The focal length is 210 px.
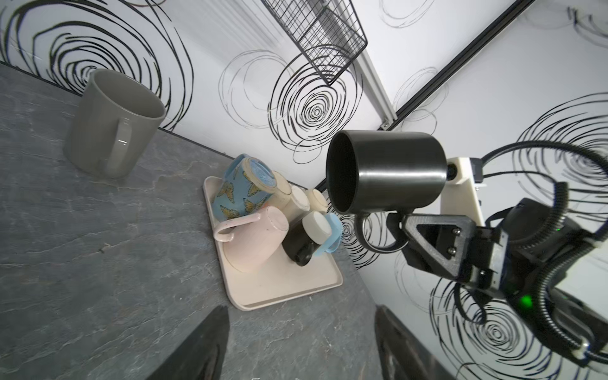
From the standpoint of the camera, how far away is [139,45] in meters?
0.384

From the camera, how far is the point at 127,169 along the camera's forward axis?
315 millimetres

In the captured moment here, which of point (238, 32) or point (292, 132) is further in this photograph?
point (292, 132)

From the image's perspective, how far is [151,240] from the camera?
0.977ft

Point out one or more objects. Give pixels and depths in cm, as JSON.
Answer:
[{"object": "pink mug", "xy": [260, 240], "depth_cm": 35.3}, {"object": "blue butterfly mug", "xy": [243, 188], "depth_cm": 37.8}]

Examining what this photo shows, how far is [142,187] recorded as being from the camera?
339mm

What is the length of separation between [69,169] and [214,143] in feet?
1.085

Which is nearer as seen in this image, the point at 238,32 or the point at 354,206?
the point at 354,206

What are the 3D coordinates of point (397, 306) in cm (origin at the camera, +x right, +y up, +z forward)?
(32.3, -35.4, 71.7)

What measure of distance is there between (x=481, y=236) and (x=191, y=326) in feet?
1.183

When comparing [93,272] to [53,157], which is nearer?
[93,272]

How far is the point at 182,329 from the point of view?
0.261m

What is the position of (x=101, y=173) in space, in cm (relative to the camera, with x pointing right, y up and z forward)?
(-28.3, 2.7, 30.0)

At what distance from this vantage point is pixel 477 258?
22.6 centimetres

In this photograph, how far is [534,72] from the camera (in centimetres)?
63.0

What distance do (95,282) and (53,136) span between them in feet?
0.674

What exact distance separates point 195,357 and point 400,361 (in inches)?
2.58

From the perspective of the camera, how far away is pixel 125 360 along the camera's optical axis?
20.9 centimetres
